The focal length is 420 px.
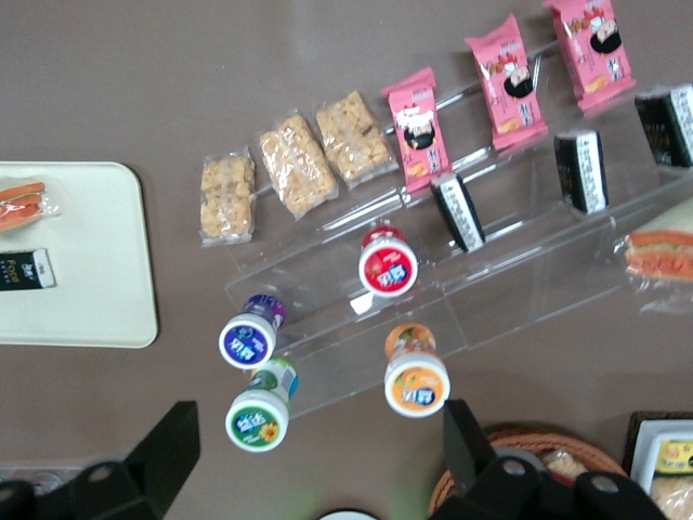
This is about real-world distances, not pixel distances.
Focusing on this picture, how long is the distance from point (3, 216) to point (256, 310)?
36.4cm

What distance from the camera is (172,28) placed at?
501 mm

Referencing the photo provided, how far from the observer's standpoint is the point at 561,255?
0.548 meters

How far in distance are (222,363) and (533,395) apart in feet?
1.507

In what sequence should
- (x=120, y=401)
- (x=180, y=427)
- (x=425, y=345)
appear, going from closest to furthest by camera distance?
(x=180, y=427) → (x=425, y=345) → (x=120, y=401)

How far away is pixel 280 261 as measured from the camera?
57.0 cm

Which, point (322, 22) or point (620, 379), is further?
point (620, 379)

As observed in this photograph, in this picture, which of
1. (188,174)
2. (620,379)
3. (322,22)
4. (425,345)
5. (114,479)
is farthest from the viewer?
(620,379)

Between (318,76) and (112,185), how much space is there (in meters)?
0.311

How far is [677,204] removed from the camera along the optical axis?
0.381 meters

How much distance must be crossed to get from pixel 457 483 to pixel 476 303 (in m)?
0.475

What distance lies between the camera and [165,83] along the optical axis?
519 mm

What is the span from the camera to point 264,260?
571 millimetres

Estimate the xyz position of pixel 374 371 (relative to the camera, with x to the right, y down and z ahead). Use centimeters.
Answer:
(3.3, 16.1, 60.9)

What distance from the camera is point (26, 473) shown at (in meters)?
0.685

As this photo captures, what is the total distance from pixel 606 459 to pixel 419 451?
25.9cm

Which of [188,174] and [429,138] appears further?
[188,174]

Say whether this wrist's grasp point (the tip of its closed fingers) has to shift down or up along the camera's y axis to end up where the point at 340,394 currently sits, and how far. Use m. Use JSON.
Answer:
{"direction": "down", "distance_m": 0.147}

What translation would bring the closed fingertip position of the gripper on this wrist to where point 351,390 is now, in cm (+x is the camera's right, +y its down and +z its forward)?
(1.0, 13.9, 46.3)

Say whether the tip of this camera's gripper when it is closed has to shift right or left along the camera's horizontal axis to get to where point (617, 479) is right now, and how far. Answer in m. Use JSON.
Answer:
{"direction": "right", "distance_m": 0.067}

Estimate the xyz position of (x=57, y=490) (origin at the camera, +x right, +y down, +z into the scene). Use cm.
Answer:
(-6.9, 5.4, 9.8)

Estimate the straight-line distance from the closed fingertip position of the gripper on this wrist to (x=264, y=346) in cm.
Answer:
27.7

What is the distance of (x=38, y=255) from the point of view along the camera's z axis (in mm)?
568

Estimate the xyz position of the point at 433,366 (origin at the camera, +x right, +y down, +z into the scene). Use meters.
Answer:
(0.068, 0.088, 0.346)

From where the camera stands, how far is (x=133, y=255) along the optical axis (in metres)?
0.579

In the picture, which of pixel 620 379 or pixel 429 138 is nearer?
pixel 429 138

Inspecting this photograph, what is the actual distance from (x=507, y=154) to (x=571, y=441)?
0.400 m
